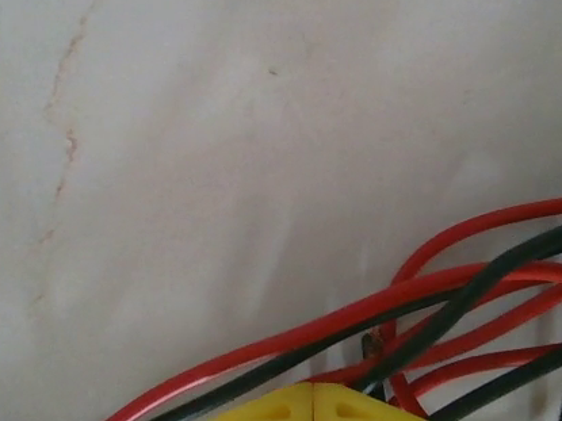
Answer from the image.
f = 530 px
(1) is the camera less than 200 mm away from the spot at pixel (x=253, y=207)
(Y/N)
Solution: Y.
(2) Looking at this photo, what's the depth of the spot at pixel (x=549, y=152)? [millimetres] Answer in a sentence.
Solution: Measured from the camera, the spot at pixel (x=549, y=152) is 111 mm away.
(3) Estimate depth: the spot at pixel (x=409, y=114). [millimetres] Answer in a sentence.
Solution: The camera depth at the spot at pixel (x=409, y=114) is 111 mm.
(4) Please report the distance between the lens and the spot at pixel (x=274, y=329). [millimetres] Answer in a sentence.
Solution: The spot at pixel (x=274, y=329) lies at roughly 108 mm from the camera.
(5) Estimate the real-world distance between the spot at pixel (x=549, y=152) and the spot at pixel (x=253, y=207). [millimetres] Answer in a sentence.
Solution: From the spot at pixel (x=549, y=152) to the spot at pixel (x=253, y=207) it is 64 mm.
